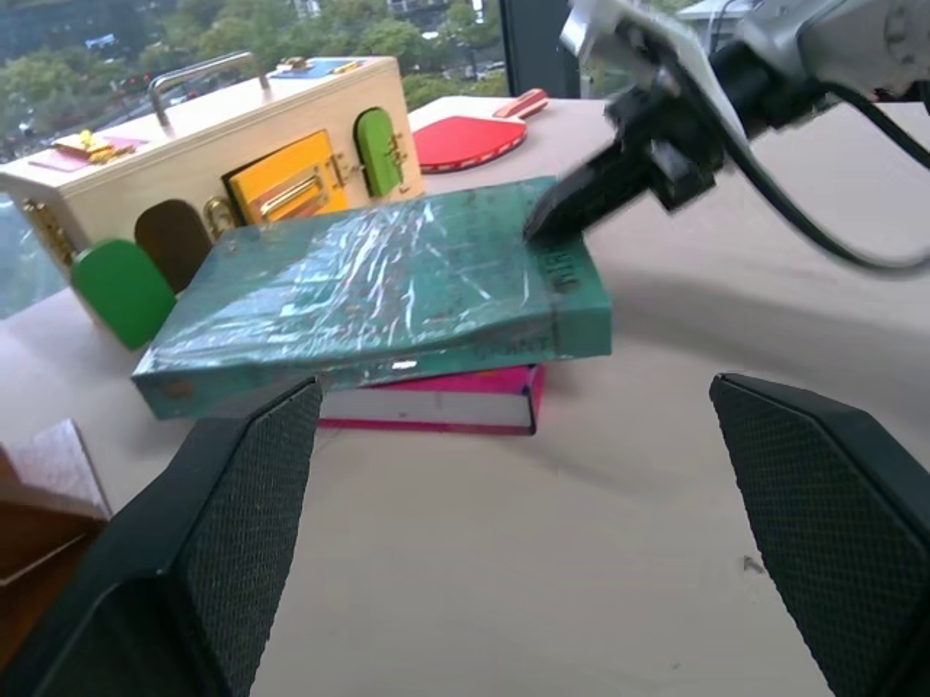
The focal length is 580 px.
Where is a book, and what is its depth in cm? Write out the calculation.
Pixel: (427, 286)
Edge pixels: (159, 334), (592, 262)
Size in pixels = sqrt((592 - 159)**2 + (334 - 262)**2) = 439 px
Physical size ~ 22.5 cm
Depth = focal length * physical size / size in pixels = 580 * 22.5 / 439 = 29.7 cm
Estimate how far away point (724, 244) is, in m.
0.385
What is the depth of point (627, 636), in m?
0.195
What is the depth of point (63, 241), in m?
0.347
